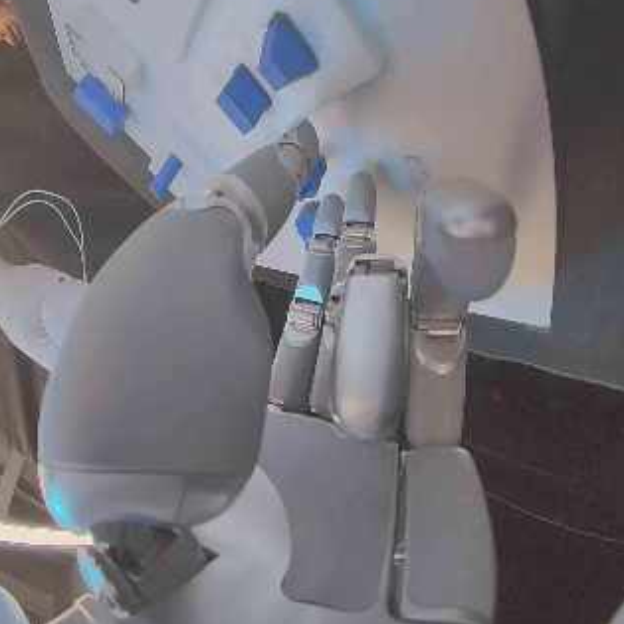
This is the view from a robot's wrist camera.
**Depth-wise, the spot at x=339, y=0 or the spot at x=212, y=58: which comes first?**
In the depth comparison of the spot at x=339, y=0 and the spot at x=212, y=58, the closer one is the spot at x=339, y=0.

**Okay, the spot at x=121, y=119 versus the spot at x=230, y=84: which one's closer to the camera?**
The spot at x=121, y=119 and the spot at x=230, y=84 differ in depth, and the closer of them is the spot at x=230, y=84.

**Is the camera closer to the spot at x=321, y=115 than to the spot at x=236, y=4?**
No

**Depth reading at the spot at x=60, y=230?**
The distance from the camera to the spot at x=60, y=230 is 79.3 cm.

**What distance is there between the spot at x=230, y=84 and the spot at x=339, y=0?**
Taking depth into account, the spot at x=230, y=84 and the spot at x=339, y=0 are 5.9 cm apart.

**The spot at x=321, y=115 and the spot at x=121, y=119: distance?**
From the spot at x=321, y=115 to the spot at x=121, y=119 it is 24.0 cm.

